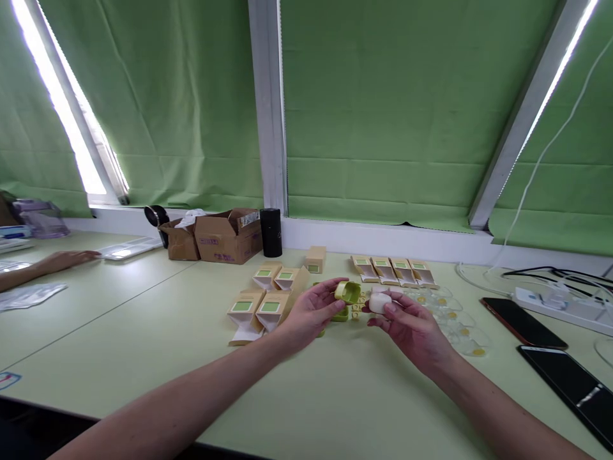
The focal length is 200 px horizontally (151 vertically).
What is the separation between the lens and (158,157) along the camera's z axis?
0.90m

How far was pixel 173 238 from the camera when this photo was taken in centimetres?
71.6

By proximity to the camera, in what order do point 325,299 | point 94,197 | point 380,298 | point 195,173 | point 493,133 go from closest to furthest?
point 380,298 < point 325,299 < point 493,133 < point 195,173 < point 94,197

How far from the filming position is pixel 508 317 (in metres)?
0.42

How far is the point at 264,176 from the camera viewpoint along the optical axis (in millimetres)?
769

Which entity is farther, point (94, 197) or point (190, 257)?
point (94, 197)

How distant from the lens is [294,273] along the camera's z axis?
54.9cm

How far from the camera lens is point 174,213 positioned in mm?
748

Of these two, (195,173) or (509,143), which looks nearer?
(509,143)

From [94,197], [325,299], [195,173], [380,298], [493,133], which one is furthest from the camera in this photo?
[94,197]

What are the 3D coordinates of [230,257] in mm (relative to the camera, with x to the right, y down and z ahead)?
(-240, 118, 682)

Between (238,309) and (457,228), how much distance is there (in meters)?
0.77

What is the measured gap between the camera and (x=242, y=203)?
925 mm

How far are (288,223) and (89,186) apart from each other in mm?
1501

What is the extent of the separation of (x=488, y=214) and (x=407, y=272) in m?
0.43

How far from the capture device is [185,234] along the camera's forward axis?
68.1cm

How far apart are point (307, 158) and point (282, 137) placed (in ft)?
0.40

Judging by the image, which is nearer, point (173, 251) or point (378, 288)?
point (378, 288)

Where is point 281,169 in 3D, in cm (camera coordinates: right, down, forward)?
(-9.0, -29.0, 75.0)

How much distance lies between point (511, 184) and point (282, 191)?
77.8 centimetres

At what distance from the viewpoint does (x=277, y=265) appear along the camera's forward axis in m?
0.61

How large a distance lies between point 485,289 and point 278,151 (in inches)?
33.53

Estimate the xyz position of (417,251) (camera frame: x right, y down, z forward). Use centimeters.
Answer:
(39.9, 10.1, 69.7)
